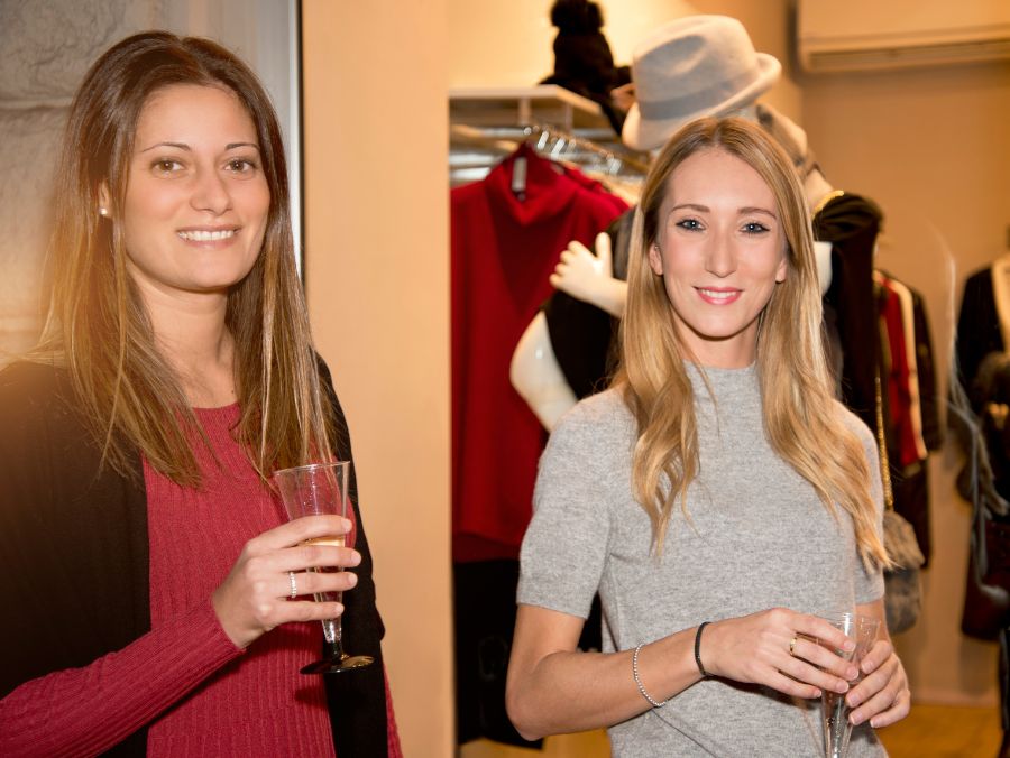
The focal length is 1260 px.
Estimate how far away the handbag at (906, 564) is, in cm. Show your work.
Edge pixels: (893, 509), (896, 634)
Actual size ≈ 28.1 cm
Size in the image = √((896 − 893)² + (634 − 509)²) = 125 px
Distance = focal length × actual size ÷ size in the image = 1260 × 28.1 ÷ 125 = 283.2 cm
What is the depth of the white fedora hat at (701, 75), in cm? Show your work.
Edge pixels: (622, 138), (780, 63)
Actual size ≈ 38.0 cm
Size in the image = √((780 − 622)² + (138 − 63)²) = 175 px
Distance = focal length × actual size ÷ size in the image = 1260 × 38.0 ÷ 175 = 273.6 cm
